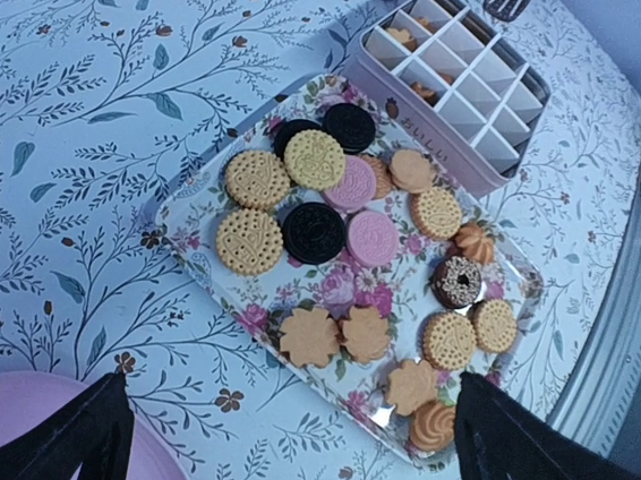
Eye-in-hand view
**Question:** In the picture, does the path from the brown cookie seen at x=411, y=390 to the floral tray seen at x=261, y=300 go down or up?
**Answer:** up

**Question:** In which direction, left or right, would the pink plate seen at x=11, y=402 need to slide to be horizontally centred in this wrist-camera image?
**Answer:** right

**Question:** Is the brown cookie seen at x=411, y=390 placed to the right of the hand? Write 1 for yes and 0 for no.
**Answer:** 1

